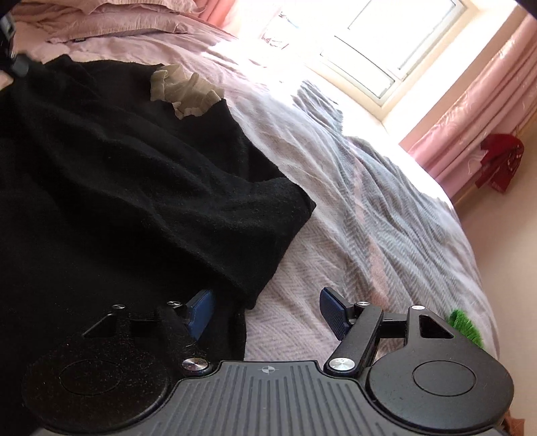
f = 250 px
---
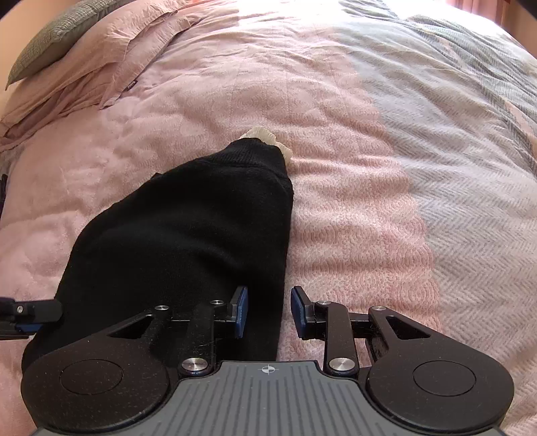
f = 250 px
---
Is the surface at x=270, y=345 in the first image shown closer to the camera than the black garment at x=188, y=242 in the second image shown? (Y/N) Y.
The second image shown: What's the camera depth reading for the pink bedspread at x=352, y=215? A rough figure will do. 19 centimetres.
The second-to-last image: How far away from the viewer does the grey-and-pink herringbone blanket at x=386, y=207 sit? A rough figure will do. 37 centimetres.
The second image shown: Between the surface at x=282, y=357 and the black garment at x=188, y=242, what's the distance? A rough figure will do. 9 centimetres.
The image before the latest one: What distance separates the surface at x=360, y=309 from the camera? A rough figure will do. 9 centimetres.
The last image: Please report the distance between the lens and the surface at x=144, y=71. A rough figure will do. 45 centimetres.
